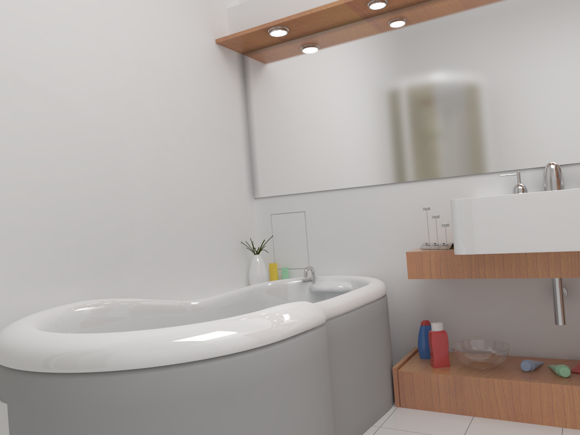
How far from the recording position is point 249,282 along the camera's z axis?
297 cm

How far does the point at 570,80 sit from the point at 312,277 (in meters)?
1.54

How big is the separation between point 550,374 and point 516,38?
1494 millimetres

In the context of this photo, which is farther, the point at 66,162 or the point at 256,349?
the point at 66,162

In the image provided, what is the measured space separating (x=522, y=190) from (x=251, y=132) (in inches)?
61.8

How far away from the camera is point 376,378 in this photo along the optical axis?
7.14 feet

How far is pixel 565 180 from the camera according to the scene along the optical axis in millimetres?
2239

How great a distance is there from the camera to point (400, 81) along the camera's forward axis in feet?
8.50

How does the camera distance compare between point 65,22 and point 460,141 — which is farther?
point 460,141

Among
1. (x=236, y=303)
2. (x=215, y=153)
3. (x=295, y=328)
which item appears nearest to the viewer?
(x=295, y=328)

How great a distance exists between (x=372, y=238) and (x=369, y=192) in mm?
248

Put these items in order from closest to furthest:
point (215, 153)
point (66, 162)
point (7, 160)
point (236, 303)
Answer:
point (7, 160)
point (66, 162)
point (236, 303)
point (215, 153)

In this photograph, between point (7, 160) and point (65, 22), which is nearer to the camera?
point (7, 160)

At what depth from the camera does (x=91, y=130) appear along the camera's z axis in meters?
2.08

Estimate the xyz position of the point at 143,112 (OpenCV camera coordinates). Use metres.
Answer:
(-0.68, -0.49, 2.34)

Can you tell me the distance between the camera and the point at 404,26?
257 cm

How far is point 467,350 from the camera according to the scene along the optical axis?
7.77 ft

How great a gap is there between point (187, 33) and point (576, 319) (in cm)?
235

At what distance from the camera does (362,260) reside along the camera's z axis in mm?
2741

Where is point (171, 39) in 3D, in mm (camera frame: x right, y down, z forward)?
(-600, -898, 2540)

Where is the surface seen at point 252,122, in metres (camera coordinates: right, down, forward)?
(-0.23, -0.58, 3.06)

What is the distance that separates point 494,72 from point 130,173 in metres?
1.75

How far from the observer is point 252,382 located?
1.25 m
